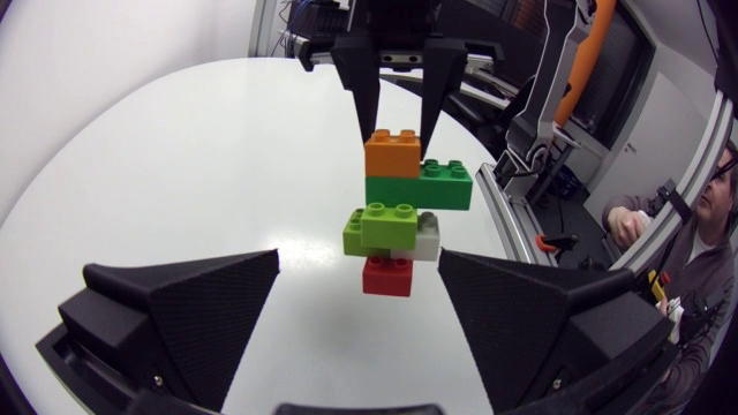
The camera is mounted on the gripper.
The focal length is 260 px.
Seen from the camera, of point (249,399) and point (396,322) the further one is point (396,322).
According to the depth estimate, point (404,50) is 177 mm from the camera.
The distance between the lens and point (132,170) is 294 mm.
